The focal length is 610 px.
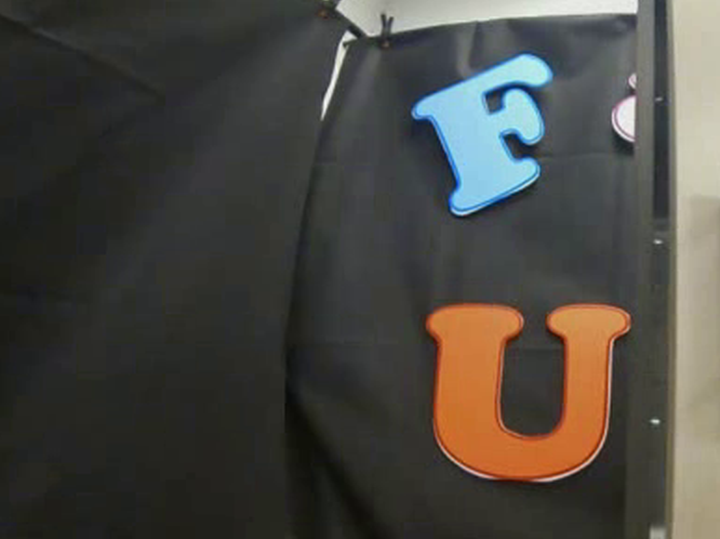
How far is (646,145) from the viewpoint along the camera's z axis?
1.269 feet

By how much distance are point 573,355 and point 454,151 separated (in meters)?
0.476

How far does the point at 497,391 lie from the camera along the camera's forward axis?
842 millimetres

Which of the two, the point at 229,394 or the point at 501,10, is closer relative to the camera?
the point at 229,394

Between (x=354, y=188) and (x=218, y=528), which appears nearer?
(x=218, y=528)

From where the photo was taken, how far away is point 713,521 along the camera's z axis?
0.218 m

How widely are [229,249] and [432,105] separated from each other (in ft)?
1.566

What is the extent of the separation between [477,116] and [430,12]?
0.939m

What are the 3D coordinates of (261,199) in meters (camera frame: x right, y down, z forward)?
(-0.175, -0.133, 1.008)

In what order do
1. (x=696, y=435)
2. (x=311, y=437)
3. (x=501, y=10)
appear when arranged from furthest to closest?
1. (x=501, y=10)
2. (x=311, y=437)
3. (x=696, y=435)

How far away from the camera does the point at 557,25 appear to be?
3.609 feet

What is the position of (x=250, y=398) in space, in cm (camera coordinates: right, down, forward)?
(-18.6, 21.7, 93.2)

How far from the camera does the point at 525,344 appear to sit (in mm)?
850

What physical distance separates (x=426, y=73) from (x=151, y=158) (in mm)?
578

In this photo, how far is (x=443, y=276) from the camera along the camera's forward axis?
967 mm

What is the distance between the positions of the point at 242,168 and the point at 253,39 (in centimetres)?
27.2

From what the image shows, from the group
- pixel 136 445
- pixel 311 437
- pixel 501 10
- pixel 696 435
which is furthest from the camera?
pixel 501 10

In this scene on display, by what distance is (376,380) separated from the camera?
3.104 feet

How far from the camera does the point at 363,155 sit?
1.112 m

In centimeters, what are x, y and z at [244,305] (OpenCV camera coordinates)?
(-19.0, 5.8, 96.0)

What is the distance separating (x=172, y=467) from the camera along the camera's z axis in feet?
2.682

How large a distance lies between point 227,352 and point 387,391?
0.268 metres

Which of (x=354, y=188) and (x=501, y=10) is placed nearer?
(x=354, y=188)
